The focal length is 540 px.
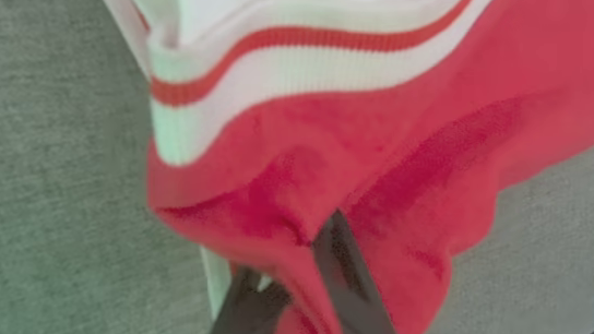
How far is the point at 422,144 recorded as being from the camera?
5.99 inches

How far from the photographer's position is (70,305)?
123 millimetres

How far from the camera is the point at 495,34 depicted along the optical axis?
15.9 centimetres

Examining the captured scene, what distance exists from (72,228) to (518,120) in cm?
13.4

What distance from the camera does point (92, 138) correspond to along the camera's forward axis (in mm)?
120

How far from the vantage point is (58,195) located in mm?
118

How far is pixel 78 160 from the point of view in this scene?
119 millimetres

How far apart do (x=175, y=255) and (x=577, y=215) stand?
0.531 feet

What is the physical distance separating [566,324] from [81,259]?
190 mm

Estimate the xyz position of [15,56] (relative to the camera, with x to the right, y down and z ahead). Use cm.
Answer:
(-5.9, -2.3, 11.1)

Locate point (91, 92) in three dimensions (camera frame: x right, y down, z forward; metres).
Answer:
(-0.045, -0.017, 0.118)

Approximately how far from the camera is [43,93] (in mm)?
114

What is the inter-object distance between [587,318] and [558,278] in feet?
0.106

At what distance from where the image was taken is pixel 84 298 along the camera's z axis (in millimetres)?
124

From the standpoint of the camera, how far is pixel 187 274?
5.31 inches

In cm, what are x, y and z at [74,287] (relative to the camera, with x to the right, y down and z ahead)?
(-5.0, 2.7, 12.3)
